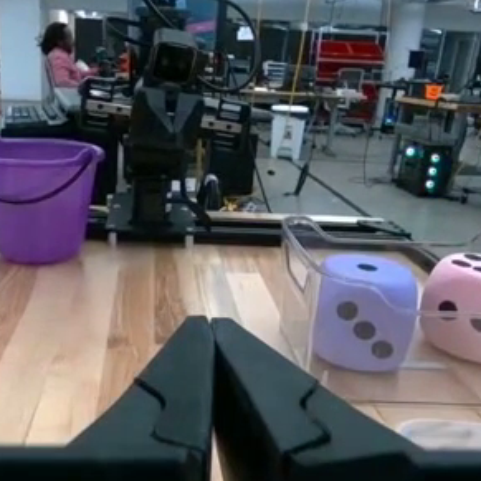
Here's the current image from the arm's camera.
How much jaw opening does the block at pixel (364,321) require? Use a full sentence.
A grasp on the block at pixel (364,321) requires a jaw opening of about 76 millimeters.
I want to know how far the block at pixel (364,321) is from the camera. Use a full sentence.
The distance from the camera to the block at pixel (364,321) is 439 millimeters.
